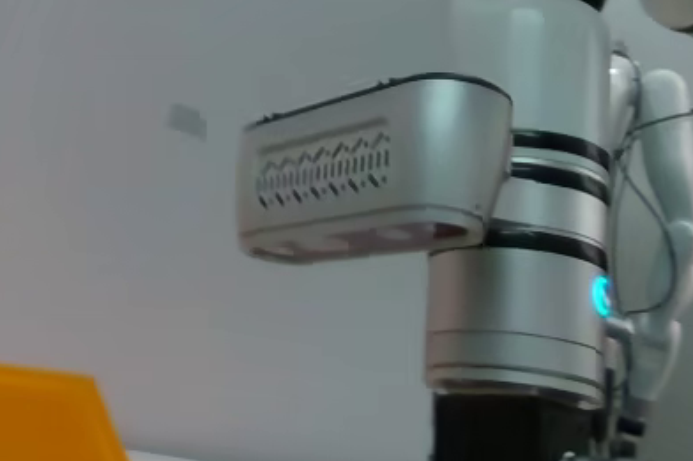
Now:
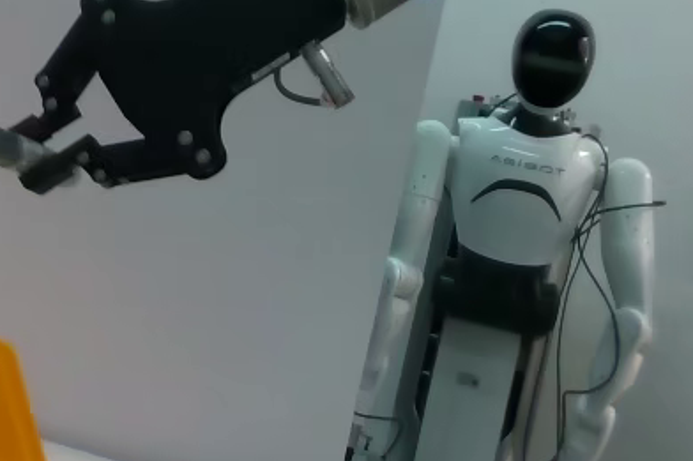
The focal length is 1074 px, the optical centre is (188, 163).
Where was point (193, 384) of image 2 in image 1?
[267, 376]
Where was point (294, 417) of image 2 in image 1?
[372, 397]
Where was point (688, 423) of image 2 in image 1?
out of view
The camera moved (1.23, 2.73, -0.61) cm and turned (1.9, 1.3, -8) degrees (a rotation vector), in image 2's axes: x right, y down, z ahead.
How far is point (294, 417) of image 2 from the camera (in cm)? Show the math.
In image 1: (372, 397)
Lens distortion: small
Corrected for the turn = (372, 397) rotated by (-1.9, -1.3, 8) degrees = (312, 455)
Parallax in y = 455 - 417 = 38 px
Pixels from centre = 455 - 163 = 292 px
Depth = (focal length · move down - pixels from centre · move ahead) / parallax = (1074 · 2.73 - 292 · (-0.61)) / 38 = (2932.02 - (-178.12)) / 38 = 3110.14 / 38 = 81.8 cm
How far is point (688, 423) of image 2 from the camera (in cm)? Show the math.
In image 1: out of view, so can't triangulate
Depth by eye ≈ 261.2 cm
